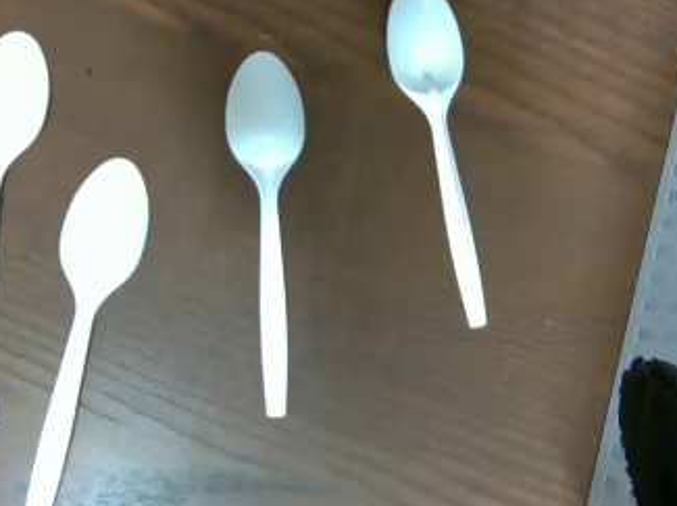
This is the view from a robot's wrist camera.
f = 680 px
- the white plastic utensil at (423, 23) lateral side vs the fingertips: right
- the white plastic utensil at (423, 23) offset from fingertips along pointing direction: 25 centimetres
